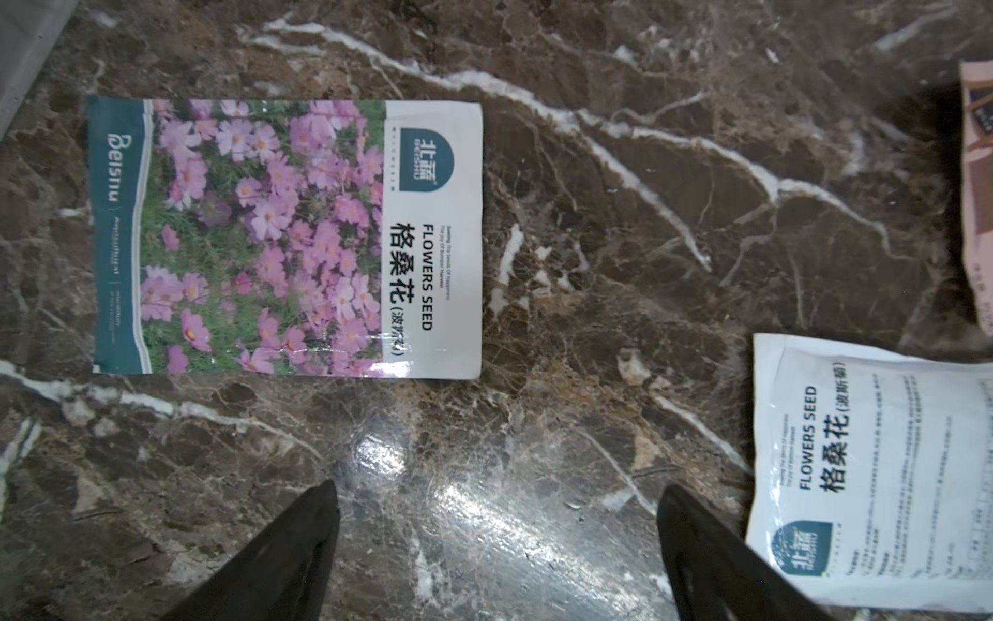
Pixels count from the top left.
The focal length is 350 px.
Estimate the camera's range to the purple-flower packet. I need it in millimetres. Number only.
156
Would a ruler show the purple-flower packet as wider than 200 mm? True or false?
False
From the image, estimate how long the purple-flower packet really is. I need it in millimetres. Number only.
175
